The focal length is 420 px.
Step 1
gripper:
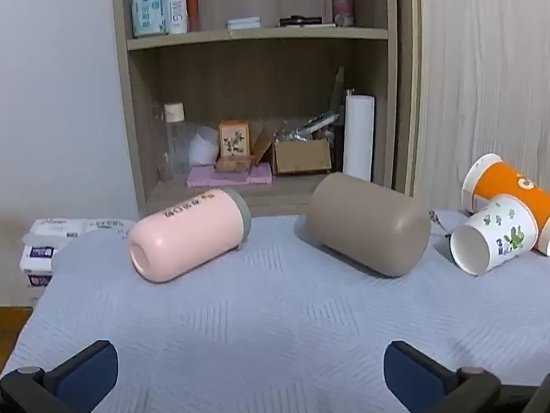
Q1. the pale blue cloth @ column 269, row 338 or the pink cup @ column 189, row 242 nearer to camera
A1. pale blue cloth

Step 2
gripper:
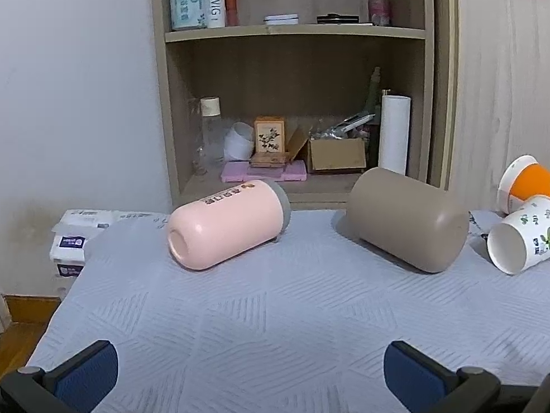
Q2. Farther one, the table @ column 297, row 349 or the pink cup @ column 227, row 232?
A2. pink cup

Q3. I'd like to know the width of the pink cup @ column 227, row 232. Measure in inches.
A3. 2.4

